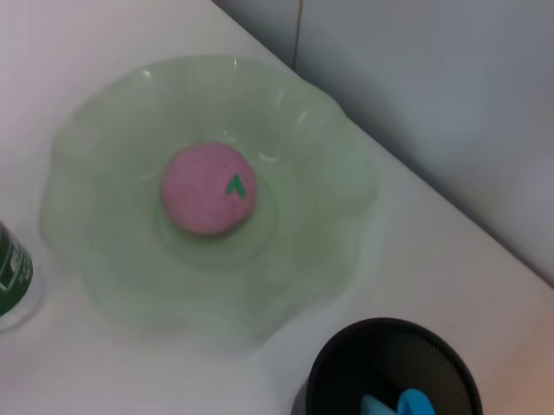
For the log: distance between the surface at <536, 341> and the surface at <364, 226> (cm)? 14.2
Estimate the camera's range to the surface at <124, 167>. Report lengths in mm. 387
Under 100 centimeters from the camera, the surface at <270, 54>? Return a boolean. True
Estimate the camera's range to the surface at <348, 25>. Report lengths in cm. 40.4
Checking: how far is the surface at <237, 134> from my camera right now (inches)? 16.4
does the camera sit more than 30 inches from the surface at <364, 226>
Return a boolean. False
